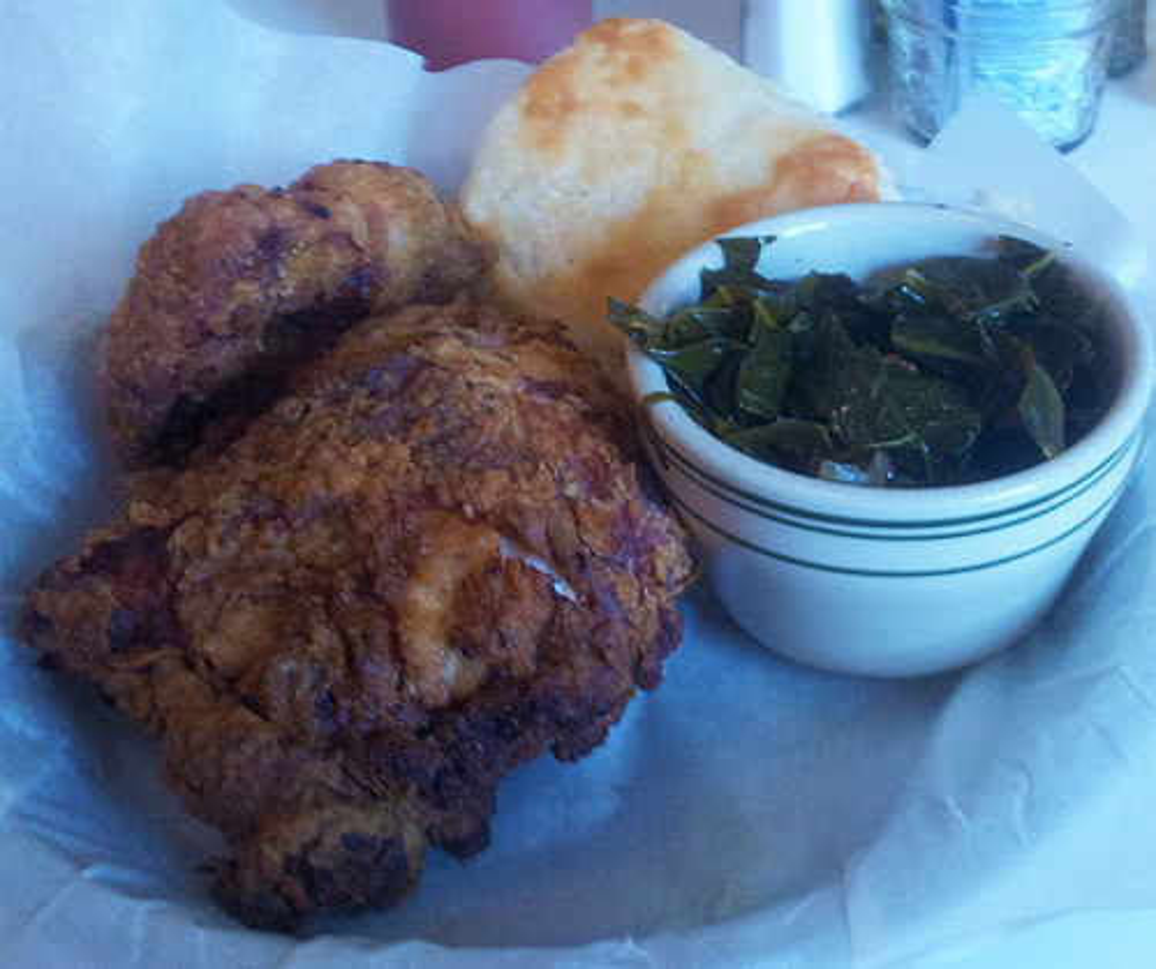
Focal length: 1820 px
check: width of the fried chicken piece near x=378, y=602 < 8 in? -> Yes.
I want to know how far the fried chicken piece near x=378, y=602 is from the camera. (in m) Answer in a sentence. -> Measured from the camera, the fried chicken piece near x=378, y=602 is 0.322 m away.
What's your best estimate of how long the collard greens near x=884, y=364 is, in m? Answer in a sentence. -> Taking its longest dimension, the collard greens near x=884, y=364 measures about 0.096 m.
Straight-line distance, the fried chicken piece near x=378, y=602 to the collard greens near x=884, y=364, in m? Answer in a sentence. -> The collard greens near x=884, y=364 lies at a distance from the fried chicken piece near x=378, y=602 of about 0.109 m.
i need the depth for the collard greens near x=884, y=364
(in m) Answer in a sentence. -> The distance between the lens and the collard greens near x=884, y=364 is 0.352 m.
